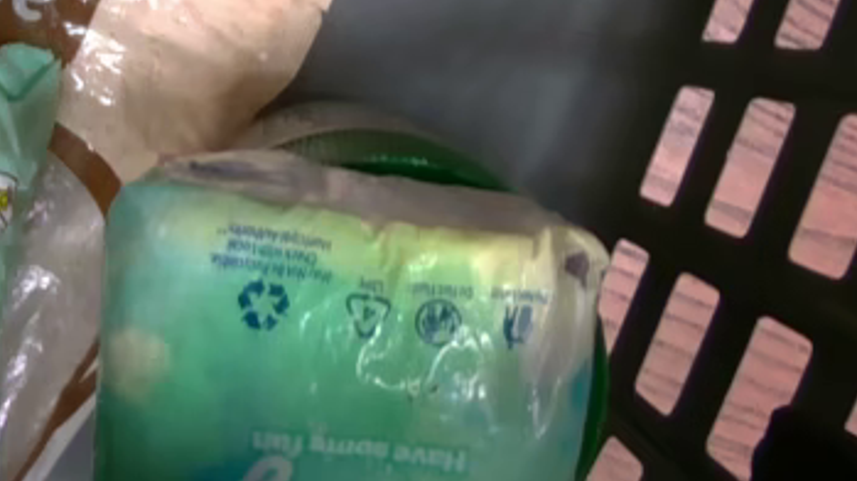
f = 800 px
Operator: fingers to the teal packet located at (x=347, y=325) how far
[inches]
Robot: 1.0
